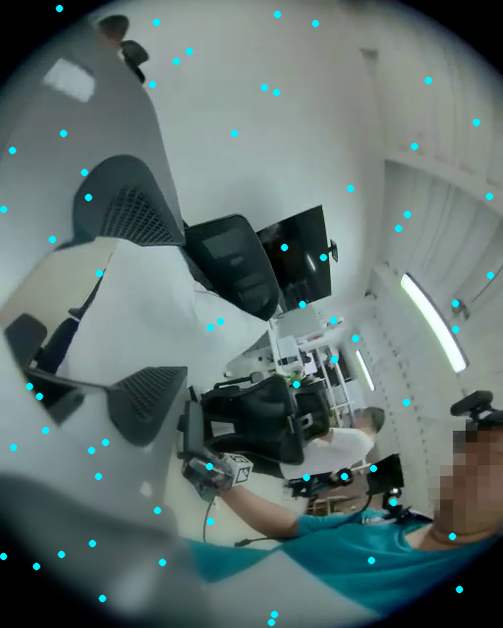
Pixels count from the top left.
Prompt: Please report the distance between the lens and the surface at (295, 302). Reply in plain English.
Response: In this image, the depth of the surface at (295, 302) is roughly 1.96m.

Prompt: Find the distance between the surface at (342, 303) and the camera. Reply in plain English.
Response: The z-distance from the camera to the surface at (342, 303) is 2.97m.

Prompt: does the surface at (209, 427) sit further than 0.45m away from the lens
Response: yes

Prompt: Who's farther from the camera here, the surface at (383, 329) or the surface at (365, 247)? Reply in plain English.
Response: Of the surface at (383, 329) and the surface at (365, 247), the one with the larger depth is the surface at (383, 329).

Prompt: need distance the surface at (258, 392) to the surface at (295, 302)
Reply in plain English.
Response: The straight-line distance between the surface at (258, 392) and the surface at (295, 302) is 1.40m.

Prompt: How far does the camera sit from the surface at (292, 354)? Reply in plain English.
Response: In camera coordinates, the surface at (292, 354) has a depth of 2.01m.

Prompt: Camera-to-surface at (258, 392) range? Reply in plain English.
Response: The camera is separated from the surface at (258, 392) by 0.82m.

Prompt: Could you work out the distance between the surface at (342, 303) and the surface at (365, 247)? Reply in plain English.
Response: Taking depth into account, the surface at (342, 303) and the surface at (365, 247) are 1.41m apart.

